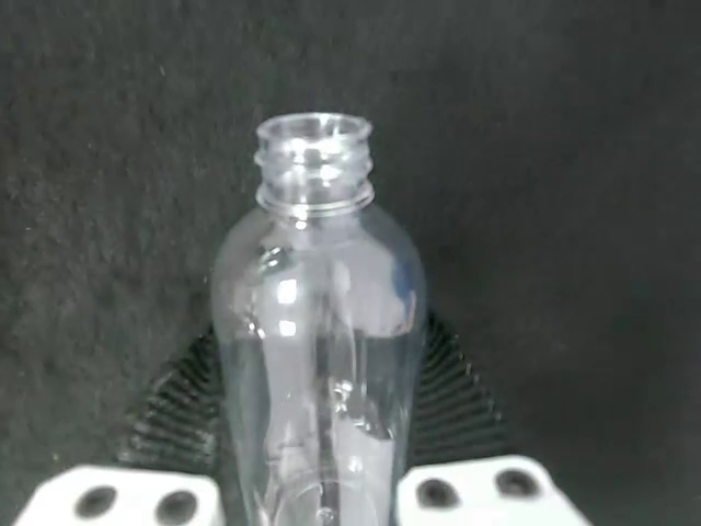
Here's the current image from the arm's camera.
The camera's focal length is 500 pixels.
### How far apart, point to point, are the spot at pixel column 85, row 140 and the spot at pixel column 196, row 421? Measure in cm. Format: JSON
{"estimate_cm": 9.4}

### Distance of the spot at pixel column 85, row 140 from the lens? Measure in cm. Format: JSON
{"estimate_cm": 14.5}

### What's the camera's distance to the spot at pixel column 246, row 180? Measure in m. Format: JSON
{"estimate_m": 0.151}

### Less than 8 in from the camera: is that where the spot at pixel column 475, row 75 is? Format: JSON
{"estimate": true}

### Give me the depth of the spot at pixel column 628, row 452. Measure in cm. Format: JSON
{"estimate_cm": 18.2}

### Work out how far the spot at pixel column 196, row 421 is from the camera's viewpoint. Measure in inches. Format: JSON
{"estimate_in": 3.7}

